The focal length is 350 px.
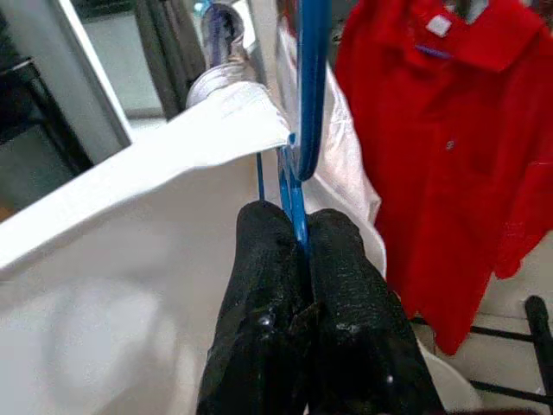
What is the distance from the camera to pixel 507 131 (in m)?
0.384

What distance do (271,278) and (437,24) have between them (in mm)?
445

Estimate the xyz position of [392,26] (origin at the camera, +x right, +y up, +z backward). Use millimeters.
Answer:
(138, 219, -435)

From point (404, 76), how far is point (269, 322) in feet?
1.515

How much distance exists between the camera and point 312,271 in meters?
0.070

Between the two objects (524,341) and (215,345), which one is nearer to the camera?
(215,345)

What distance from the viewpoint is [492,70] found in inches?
14.41

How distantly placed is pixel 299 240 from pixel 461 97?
414 mm

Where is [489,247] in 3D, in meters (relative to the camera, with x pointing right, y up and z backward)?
(0.278, -0.063, -0.465)

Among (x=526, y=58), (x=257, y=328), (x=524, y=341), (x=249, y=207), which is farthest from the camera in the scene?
(x=524, y=341)

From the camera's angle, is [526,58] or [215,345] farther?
[526,58]

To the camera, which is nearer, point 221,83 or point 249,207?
point 249,207

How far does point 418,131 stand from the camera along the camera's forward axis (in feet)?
1.551

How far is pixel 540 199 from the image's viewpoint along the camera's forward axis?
15.39 inches

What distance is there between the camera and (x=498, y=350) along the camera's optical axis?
0.865 metres

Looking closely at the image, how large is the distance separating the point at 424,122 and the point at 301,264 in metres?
0.446

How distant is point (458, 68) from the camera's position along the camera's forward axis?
0.399 m

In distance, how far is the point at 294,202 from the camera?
91mm

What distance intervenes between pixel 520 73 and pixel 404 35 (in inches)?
5.56

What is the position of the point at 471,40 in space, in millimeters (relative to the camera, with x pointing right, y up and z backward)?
(204, 174, -377)

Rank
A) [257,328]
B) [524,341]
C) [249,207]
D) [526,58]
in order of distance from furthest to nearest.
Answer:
1. [524,341]
2. [526,58]
3. [249,207]
4. [257,328]

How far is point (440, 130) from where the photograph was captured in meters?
0.454

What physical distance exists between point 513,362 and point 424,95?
758 mm
